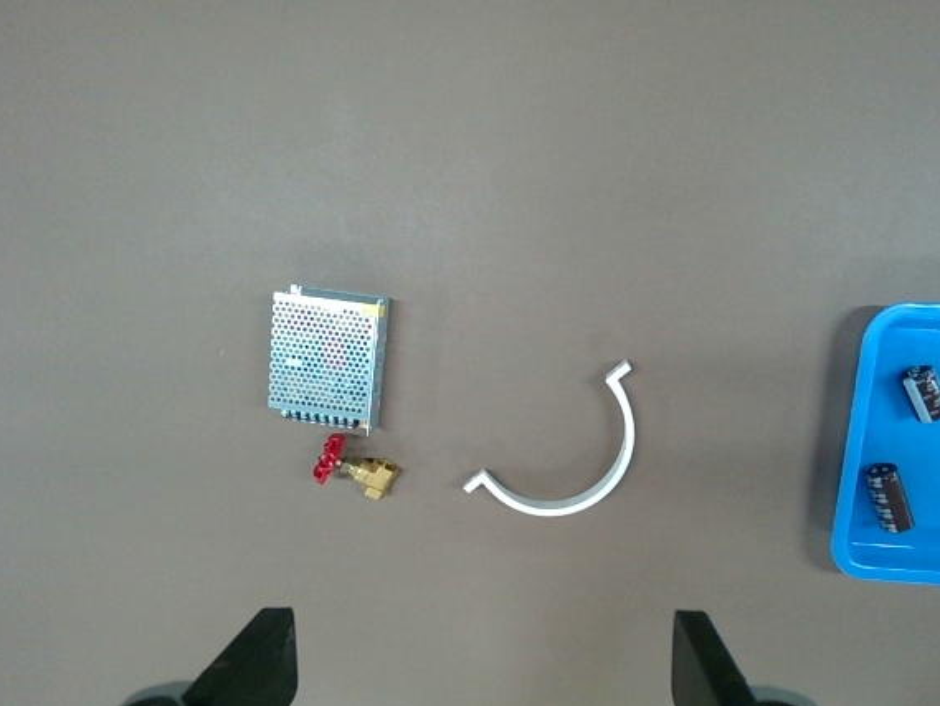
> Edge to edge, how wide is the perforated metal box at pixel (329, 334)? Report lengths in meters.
0.104 meters.
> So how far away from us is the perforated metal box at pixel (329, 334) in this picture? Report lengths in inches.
23.2 inches.
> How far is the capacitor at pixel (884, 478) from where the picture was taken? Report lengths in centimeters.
59.1 centimeters.
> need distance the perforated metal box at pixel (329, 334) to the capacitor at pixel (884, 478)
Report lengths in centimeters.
53.1 centimeters.
